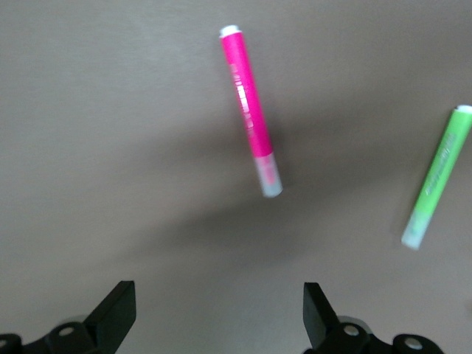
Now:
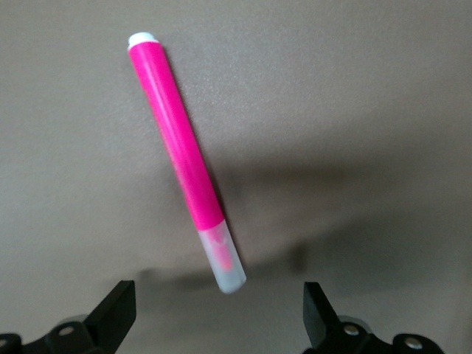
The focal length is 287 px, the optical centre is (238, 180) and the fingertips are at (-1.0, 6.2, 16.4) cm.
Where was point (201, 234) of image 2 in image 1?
[257, 160]
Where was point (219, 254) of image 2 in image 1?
[267, 173]
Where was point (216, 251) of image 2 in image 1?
[265, 171]
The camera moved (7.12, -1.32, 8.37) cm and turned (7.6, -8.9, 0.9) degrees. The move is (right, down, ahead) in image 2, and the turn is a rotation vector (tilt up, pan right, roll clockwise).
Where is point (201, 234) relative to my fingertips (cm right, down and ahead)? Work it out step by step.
Match in image 1: (257, 160)
Lens distortion: small
Corrected for the turn = (257, 160) rotated by (-7.6, 8.9, -0.9) degrees = (303, 198)
Shift in x = 303 - 201 = 102 px
Pixels from centre = 303 - 238 = 65 px
Depth = (focal length * move right - pixels from centre * move ahead) / shift = (287 * 7.12 - 65 * 8.37) / 102 = (2043.44 - 544.05) / 102 = 1499.39 / 102 = 14.7 cm
Right of the camera = (x - centre x) * depth / focal length = (201 - 238) * 14.7 / 287 = -1.9 cm
Down from the camera = (y - centre y) * depth / focal length = (234 - 180) * 14.7 / 287 = 2.8 cm
From the fingertips = (right, down, depth) - fingertips = (-1.9, 2.8, 14.7) - (-1.0, 6.2, 16.4) = (-0.9, -3.4, -1.7) cm
Is that point where the fingertips would close? no
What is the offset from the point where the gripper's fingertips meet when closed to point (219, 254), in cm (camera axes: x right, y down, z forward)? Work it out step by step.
Match in image 1: (267, 173)
Lens distortion: small
Corrected for the turn = (267, 173) rotated by (-7.6, 8.9, -0.9) degrees = (314, 211)
Shift in x = 314 - 219 = 95 px
Pixels from centre = 314 - 238 = 76 px
Depth = (focal length * move right - pixels from centre * move ahead) / shift = (287 * 7.12 - 76 * 8.37) / 95 = (2043.44 - 636.12) / 95 = 1407.32 / 95 = 14.8 cm
Right of the camera = (x - centre x) * depth / focal length = (219 - 238) * 14.8 / 287 = -1.0 cm
Down from the camera = (y - centre y) * depth / focal length = (254 - 180) * 14.8 / 287 = 3.8 cm
From the fingertips = (right, down, depth) - fingertips = (-1.0, 3.8, 14.8) - (-1.0, 6.2, 16.4) = (0.0, -2.4, -1.6) cm
Is that point where the fingertips would close? no
